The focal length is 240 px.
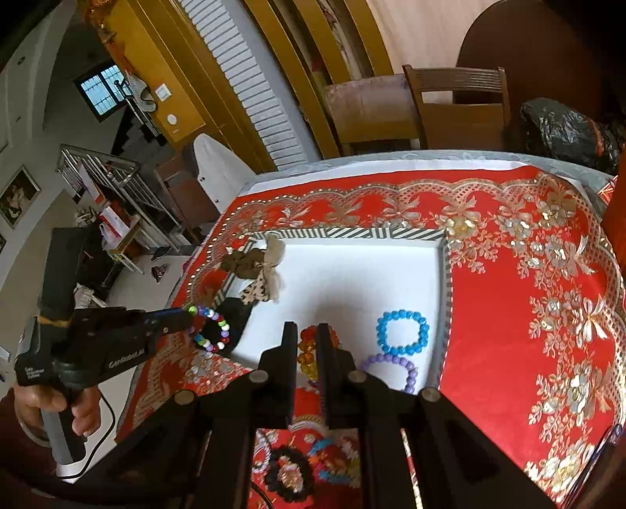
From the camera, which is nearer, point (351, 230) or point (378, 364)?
point (378, 364)

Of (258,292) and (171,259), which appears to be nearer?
(258,292)

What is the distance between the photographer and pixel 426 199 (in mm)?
373

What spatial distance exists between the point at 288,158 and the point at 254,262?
3.116 feet

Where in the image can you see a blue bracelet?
[403, 333]

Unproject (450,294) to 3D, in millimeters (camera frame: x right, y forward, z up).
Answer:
(165, 229, -29)

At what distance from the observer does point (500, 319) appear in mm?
212

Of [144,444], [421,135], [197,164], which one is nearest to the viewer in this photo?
[144,444]

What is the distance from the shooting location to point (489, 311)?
22.4 centimetres

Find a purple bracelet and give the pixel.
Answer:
(395, 368)

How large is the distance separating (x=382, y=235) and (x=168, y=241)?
2.423 meters

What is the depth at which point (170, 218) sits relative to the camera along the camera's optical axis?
2183 millimetres

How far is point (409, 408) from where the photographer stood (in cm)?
6.6

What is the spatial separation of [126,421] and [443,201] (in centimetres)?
74.9

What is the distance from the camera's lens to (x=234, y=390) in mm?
74

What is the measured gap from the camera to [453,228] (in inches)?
12.45

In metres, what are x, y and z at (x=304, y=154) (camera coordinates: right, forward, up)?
(0.009, 1.116, 0.571)

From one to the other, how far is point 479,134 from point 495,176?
455mm

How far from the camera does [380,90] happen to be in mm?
683
